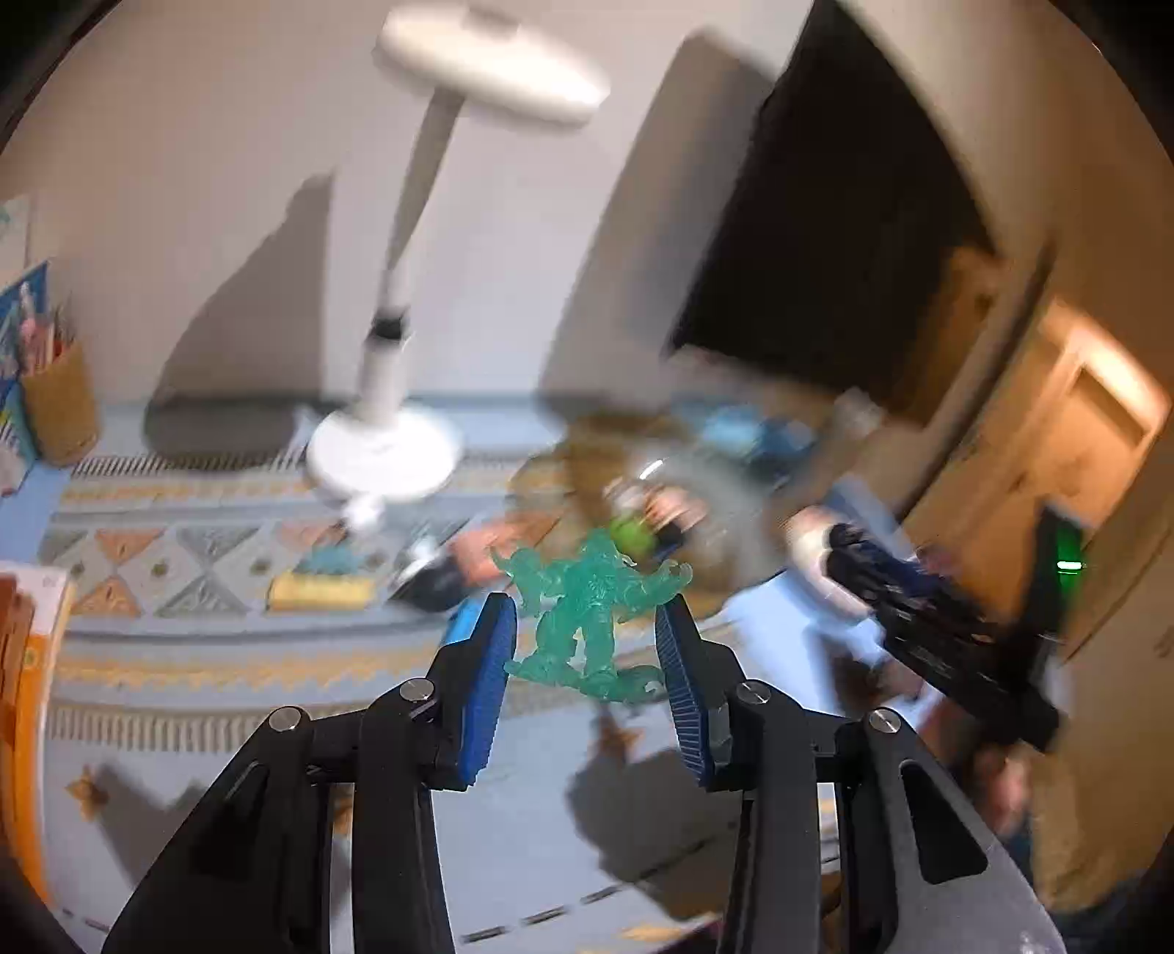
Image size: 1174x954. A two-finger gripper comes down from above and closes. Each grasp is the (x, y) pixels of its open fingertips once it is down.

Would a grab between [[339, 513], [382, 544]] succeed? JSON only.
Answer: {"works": true}

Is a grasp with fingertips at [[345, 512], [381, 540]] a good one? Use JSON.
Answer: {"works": true}

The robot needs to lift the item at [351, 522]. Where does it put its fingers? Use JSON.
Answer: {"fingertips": [[337, 505], [390, 548]]}

